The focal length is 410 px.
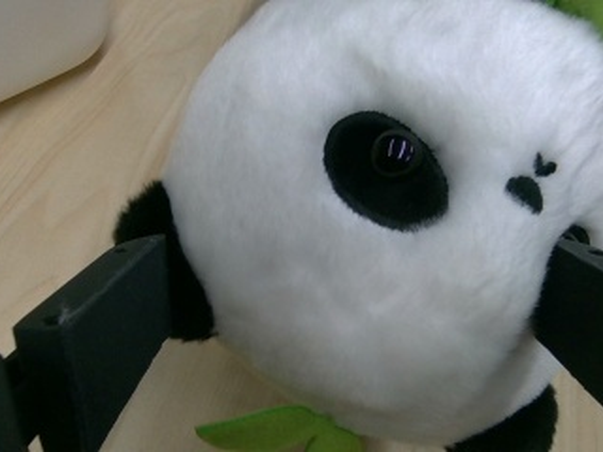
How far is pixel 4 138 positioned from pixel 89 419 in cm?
17.1

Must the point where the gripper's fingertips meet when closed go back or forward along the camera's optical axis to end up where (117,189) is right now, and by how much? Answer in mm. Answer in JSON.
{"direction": "forward", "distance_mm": 67}

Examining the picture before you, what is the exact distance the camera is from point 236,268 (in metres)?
0.081

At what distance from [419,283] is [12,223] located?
0.171 meters

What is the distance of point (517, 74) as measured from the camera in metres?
0.070

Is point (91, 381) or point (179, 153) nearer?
point (91, 381)

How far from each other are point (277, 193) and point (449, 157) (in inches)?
1.23

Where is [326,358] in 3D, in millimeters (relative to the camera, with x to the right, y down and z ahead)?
(5, 25, 78)

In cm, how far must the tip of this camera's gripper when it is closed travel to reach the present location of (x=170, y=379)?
8.7

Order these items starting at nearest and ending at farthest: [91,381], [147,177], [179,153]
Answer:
[91,381]
[179,153]
[147,177]

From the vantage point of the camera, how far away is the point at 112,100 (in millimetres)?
199

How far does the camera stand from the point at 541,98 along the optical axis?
0.229 ft

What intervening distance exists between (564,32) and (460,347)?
0.198 ft

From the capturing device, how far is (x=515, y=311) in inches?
2.88

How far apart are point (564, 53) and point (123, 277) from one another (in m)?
0.088

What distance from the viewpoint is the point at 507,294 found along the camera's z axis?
0.233 ft

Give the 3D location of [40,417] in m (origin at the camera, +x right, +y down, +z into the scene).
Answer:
(-0.039, 0.029, 0.062)

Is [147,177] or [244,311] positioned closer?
[244,311]

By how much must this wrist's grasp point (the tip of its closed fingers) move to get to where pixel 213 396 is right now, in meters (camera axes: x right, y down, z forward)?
(-0.045, 0.055, 0.037)

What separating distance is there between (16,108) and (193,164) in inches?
6.27

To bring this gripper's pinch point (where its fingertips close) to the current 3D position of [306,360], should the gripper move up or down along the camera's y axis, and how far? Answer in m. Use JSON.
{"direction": "down", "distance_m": 0.019}

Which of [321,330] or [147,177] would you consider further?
[147,177]

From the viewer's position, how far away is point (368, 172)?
0.074 m

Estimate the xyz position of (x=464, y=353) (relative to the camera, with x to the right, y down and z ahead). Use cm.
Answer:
(3.0, 2.3, 7.3)

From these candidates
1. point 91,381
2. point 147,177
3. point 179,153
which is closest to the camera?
point 91,381

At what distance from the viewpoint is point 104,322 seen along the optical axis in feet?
0.222

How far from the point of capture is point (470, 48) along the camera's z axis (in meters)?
0.071
